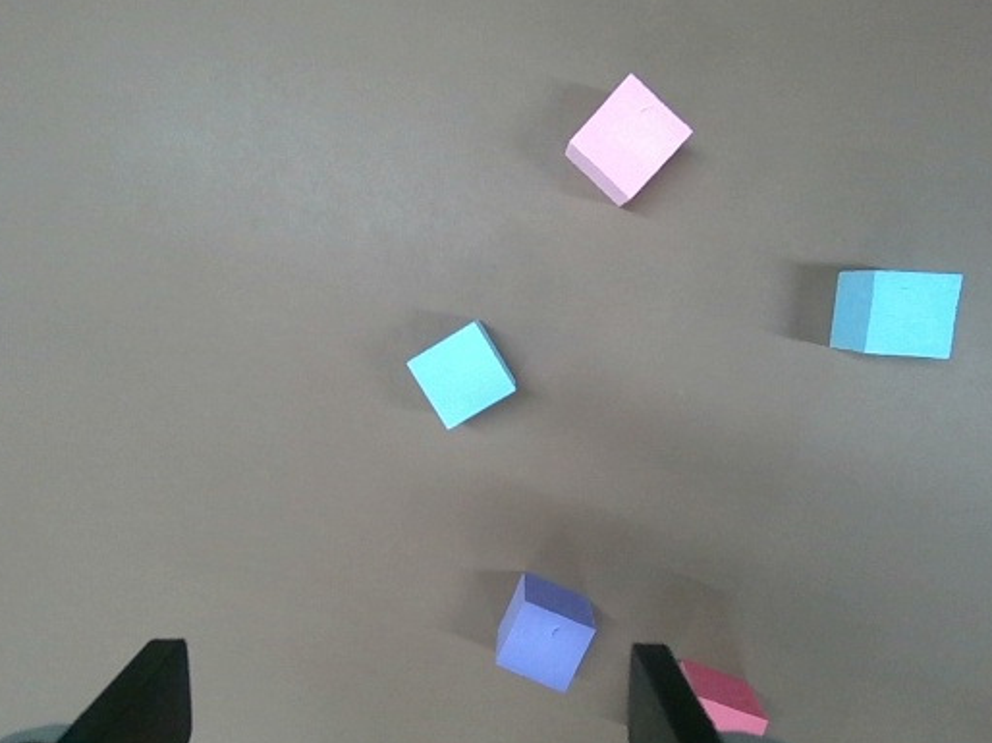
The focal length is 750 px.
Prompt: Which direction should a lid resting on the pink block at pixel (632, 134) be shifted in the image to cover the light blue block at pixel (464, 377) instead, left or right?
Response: left

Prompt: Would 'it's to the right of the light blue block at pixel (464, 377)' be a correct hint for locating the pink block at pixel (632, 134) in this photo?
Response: yes

